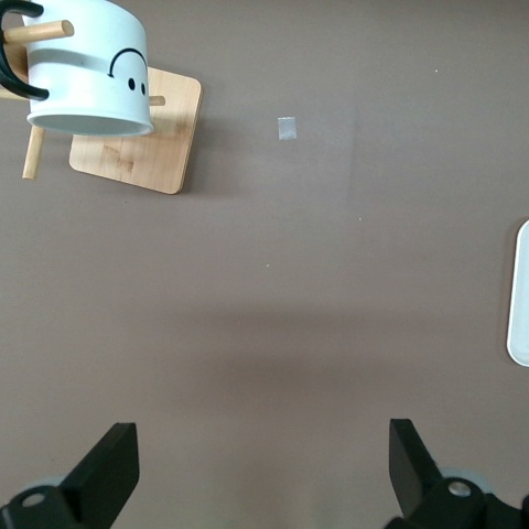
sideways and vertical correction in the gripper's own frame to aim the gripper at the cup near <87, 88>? To line the gripper up with the cup near <87, 88> in its own frame, it should move 141 millimeters left and 182 millimeters up.
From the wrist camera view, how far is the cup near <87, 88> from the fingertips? The cup near <87, 88> sits 283 millimeters from the gripper's fingertips.
